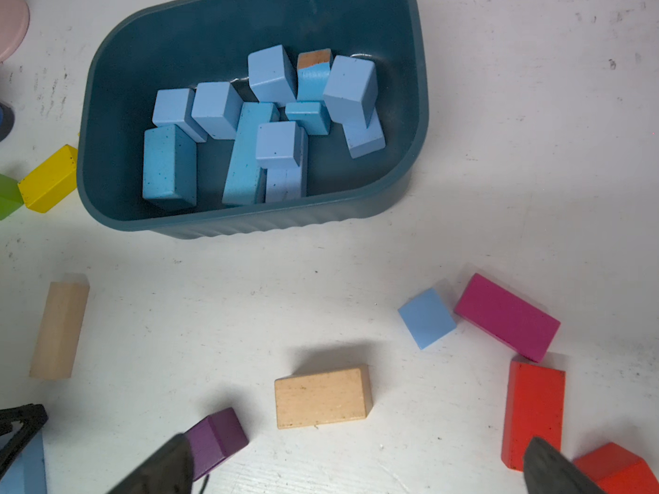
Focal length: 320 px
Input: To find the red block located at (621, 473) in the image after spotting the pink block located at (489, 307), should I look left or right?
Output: right
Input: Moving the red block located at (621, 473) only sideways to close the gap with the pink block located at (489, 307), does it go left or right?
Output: left
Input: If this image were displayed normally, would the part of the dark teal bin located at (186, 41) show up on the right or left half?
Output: left
